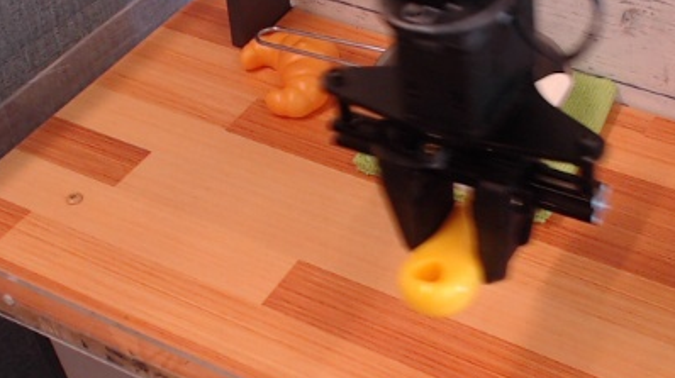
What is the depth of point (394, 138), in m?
0.356
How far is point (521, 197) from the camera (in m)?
0.342
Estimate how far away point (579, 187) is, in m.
0.332
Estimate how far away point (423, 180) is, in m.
0.367
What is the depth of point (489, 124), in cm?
33.4
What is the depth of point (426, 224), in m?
0.380
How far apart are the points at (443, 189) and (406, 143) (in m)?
0.034
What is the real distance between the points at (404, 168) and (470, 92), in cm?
4.6
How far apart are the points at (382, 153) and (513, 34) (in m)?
0.061
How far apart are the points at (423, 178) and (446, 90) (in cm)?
5.2
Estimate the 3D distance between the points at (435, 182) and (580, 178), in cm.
6.6
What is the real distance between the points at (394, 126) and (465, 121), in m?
0.037
